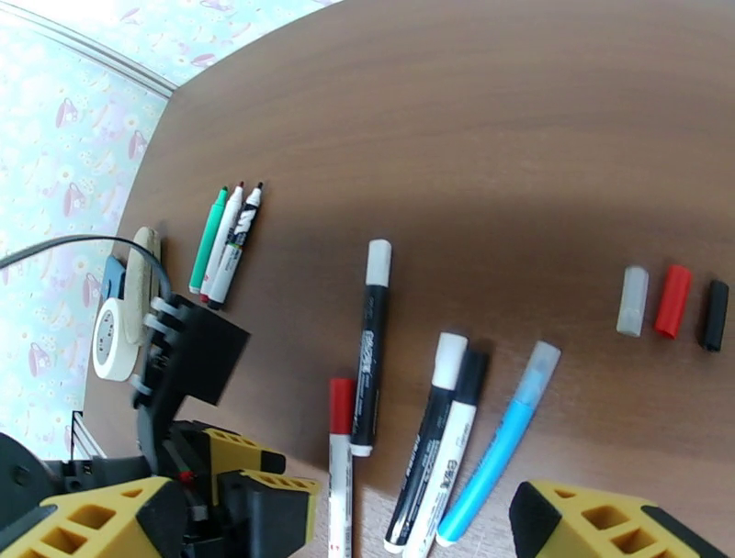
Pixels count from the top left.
Input: With x increasing toward the image's left edge, which of the white cap @ (631, 312) or the green pen @ (218, 207) has the larger x?
A) the green pen
B) the white cap
Output: A
Input: Wiping the photo from its left edge toward its right edge, which gets reached sooner, the red cap @ (340, 386) or the green pen @ (218, 207)?
A) the green pen
B) the red cap
Output: A
Input: If the arm picks up objects in order from the right of the image to the left, which does it grab first, the red cap @ (340, 386) or the white cap @ (631, 312)?
A) the red cap
B) the white cap
Output: B
Input: Suppose the white cap @ (631, 312) and the green pen @ (218, 207) were aligned directly in front of the lens, one behind the other. Which would be hidden, the white cap @ (631, 312) or the green pen @ (218, 207)?
A) the green pen
B) the white cap
Output: A
Input: To touch the white cap @ (631, 312), would the camera have to travel farther than the green pen @ (218, 207) is from it?
A) yes
B) no
Output: B
Input: Working up from the photo's lower edge, would the white cap @ (631, 312) be met later than the green pen @ (218, 207)?
A) yes
B) no
Output: B
